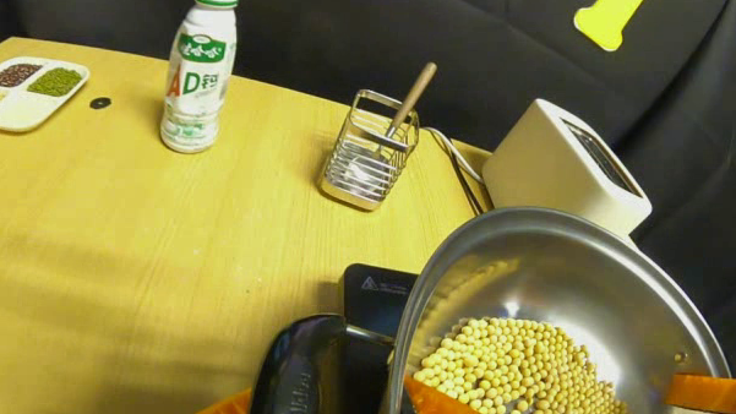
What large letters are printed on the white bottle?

The letters AD

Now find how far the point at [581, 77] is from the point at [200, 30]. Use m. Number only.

0.738

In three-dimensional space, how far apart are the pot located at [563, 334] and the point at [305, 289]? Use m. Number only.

0.214

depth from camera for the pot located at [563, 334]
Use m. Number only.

0.250

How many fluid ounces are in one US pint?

16 fluid ounces

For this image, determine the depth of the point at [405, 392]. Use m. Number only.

0.122

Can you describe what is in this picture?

A metal pot with pale yellow beans in it is in the foreground by a wooden table that holds a white bottle, a wire utensil holder, a white toaster-like appliance and a divided dish of small grains or beans.

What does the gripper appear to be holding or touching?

Its orange fingers appear to be touching the metal pot with the yellow beans in it.

